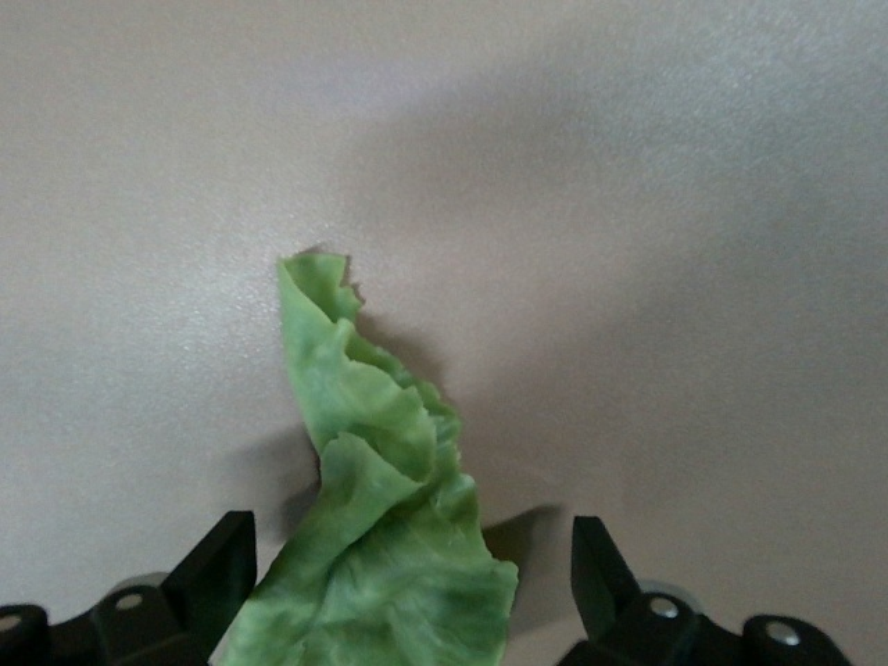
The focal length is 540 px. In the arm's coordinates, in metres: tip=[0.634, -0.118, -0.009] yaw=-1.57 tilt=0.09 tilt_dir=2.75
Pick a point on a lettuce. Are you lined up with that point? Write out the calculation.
Lettuce: at (386, 576)
Spot straight below the gripper: (414, 542)
Offset right in the image ≈ -0.006 m
Offset up in the image ≈ 0.001 m
Image right, in the arm's axes = (cos(yaw), sin(yaw)) = (cos(-1.57), sin(-1.57)) = (0.001, -1.000)
Image up, in the arm's axes = (-sin(yaw), cos(yaw)) = (1.000, 0.001)
Move = offset right * image right + offset up * image up = -0.006 * (0.001, -1.000) + 0.001 * (1.000, 0.001) = (0.001, 0.006) m
New position = tip + move = (0.634, -0.118) + (0.001, 0.006) = (0.635, -0.112) m
Distance to move = sqrt(0.001^2 + 0.006^2) = 0.006 m
Lined up (within 0.02 m)? 0.006 < 0.02, so yes
